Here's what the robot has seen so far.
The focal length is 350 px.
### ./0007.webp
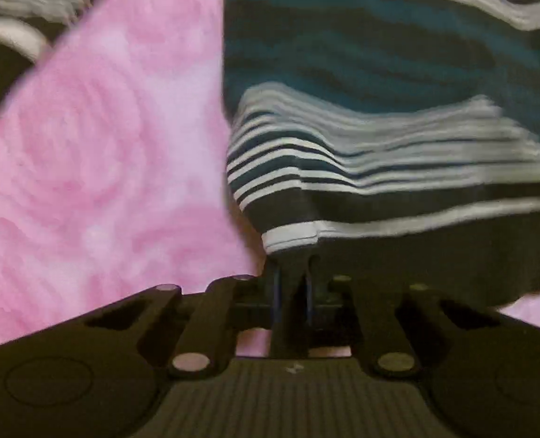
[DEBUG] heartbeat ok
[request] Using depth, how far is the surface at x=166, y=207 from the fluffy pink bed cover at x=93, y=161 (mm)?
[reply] 54 mm.
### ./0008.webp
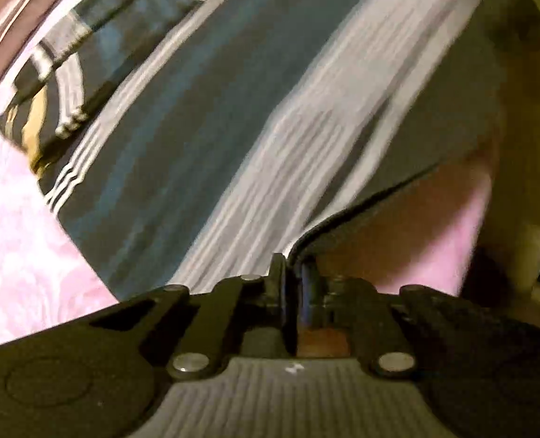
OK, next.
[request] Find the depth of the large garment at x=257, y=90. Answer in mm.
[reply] 255 mm.
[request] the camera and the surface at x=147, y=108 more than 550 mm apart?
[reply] No.
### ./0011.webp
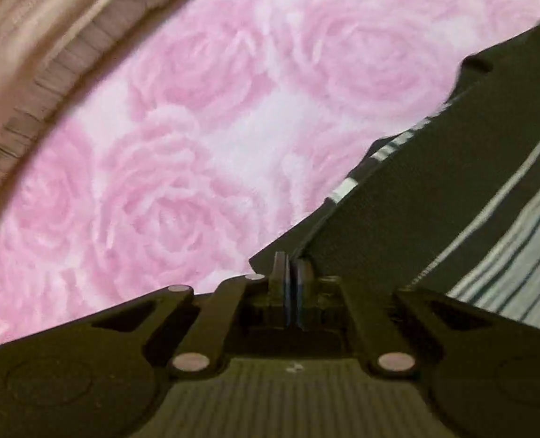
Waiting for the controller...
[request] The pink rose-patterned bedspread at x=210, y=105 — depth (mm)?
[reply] 218 mm.
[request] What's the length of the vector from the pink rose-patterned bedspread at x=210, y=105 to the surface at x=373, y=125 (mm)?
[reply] 105 mm.
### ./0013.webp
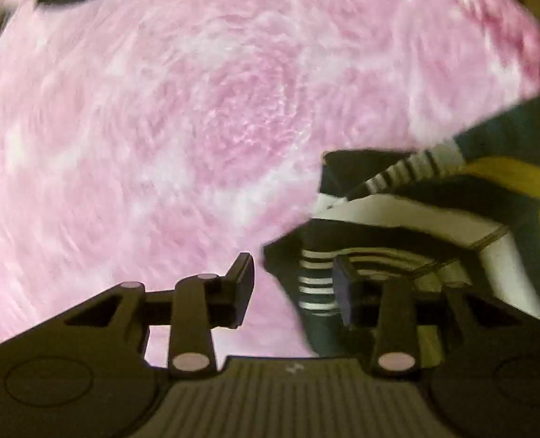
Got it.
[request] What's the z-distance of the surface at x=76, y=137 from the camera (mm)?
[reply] 367 mm.
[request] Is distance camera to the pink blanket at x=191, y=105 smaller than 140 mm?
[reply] No.
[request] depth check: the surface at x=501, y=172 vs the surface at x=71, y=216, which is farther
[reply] The surface at x=71, y=216.
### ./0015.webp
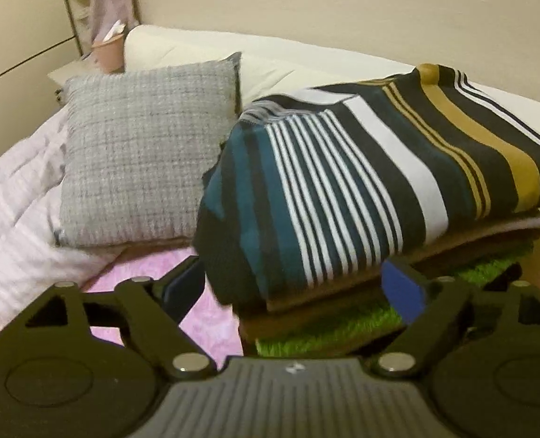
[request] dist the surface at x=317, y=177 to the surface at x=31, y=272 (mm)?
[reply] 580 mm.
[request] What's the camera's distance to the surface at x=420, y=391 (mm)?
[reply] 54 mm.
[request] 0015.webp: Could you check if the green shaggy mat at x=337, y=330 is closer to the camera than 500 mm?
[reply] Yes.
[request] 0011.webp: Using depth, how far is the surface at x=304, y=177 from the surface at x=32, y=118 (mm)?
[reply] 222 mm.
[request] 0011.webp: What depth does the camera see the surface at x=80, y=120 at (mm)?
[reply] 234 mm.
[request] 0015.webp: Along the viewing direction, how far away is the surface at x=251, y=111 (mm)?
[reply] 324 mm.
